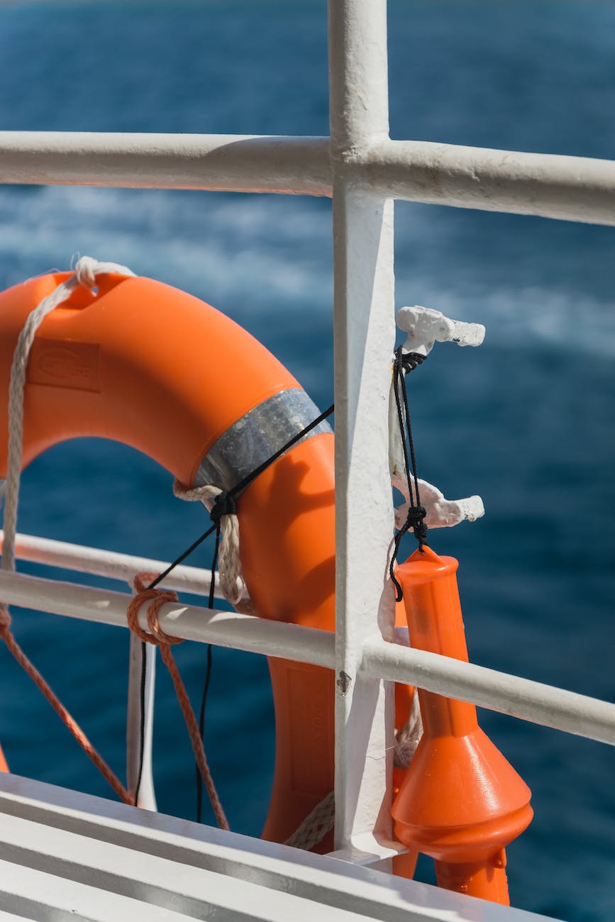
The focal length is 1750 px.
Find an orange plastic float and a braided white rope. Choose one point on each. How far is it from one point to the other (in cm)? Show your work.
Orange plastic float: at (454, 754), depth ≈ 172.8 cm
Braided white rope: at (226, 545), depth ≈ 188.7 cm
Difference in the image plane ≈ 30.6 cm
Depth difference = 188.7 - 172.8 = 15.9 cm
Total distance = sqrt(difference in the image plane^2 + depth difference^2) = sqrt(30.6^2 + 15.9^2) = 34.5 cm
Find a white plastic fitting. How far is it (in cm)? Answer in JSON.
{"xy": [437, 506], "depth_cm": 174.6}
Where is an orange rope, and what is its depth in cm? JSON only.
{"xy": [174, 674], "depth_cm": 198.3}
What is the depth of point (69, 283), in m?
2.07
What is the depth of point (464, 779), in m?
1.71
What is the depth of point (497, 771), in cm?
173.1
